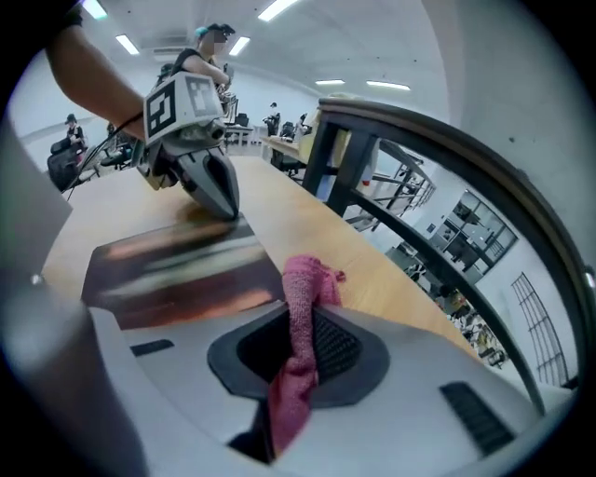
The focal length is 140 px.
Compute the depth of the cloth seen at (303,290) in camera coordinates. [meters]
0.099 metres

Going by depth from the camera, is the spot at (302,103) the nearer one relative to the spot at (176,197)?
nope

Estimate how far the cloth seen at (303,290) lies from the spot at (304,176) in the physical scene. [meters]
0.472 metres

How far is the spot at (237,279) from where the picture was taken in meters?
0.131 metres

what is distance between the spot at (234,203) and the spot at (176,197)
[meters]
0.138 metres

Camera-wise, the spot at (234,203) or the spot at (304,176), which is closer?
the spot at (234,203)

